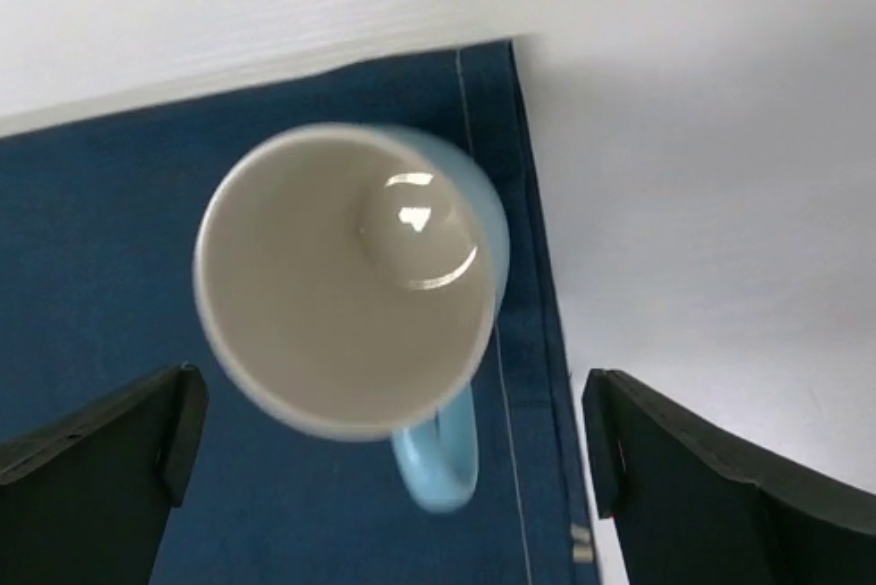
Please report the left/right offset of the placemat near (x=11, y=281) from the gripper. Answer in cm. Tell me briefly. About 18.4 cm left.
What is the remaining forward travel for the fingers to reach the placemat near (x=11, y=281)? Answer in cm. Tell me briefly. 13.0 cm from the fingertips.
